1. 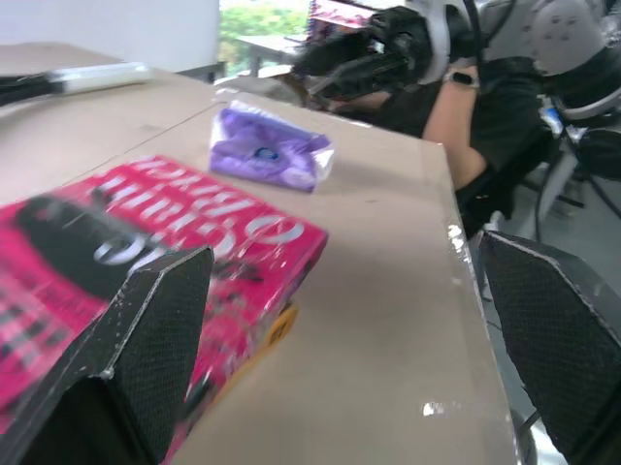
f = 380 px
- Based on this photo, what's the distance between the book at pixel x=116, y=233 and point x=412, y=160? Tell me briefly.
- Estimated: 44.3 centimetres.
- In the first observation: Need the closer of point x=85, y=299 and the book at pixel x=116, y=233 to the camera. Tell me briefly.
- point x=85, y=299
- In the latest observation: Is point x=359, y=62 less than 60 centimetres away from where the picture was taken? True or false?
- True
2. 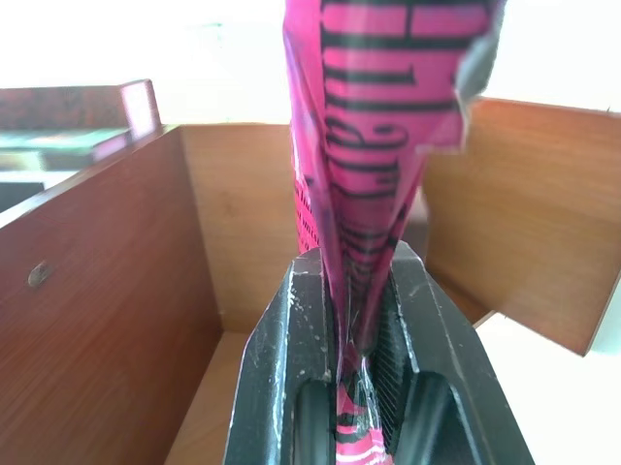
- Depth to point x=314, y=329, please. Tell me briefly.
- Maybe 6.0 centimetres.
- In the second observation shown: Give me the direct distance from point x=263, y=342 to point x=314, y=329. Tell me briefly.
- About 0.9 centimetres.
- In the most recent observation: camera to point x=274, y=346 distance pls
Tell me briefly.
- 6.0 centimetres or so.
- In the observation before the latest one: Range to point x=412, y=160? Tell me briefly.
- Roughly 55.2 centimetres.
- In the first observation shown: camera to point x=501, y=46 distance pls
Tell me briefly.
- Around 33.8 centimetres.
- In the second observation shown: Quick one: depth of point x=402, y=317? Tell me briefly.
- Around 6.3 centimetres.
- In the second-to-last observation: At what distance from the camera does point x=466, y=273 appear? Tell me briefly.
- Somewhere near 33.5 centimetres.
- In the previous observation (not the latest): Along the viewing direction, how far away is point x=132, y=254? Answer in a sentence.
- The depth is 19.4 centimetres.
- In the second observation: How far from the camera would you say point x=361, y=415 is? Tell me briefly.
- 7.9 centimetres, roughly.
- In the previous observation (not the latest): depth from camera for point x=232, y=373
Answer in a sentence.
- It's roughly 16.5 centimetres from the lens.
